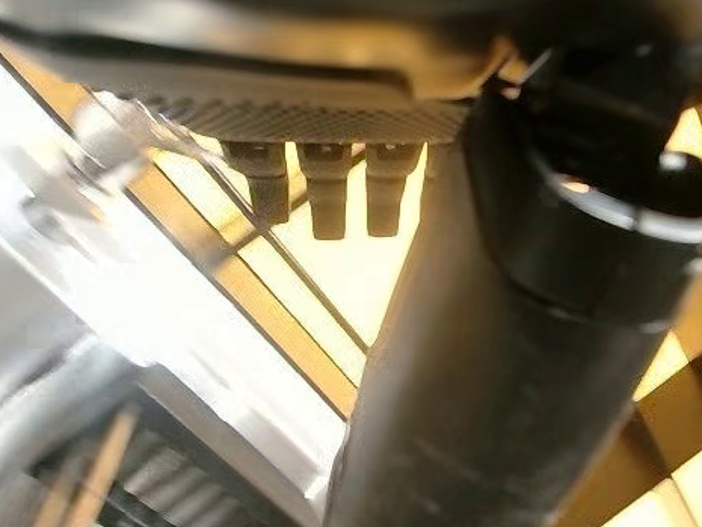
Question: Which is nearest the camera out of the spot at [127, 12] and the spot at [340, 139]?
Answer: the spot at [127, 12]

Question: which of the spot at [120, 44] and the spot at [366, 515] does the camera see from farther away
Answer: the spot at [366, 515]

Question: Depth of the spot at [503, 523] from the viewer?
Answer: 6.9 cm

Question: Is the spot at [216, 97] less than 3 cm from the camera? (yes/no)
Answer: no

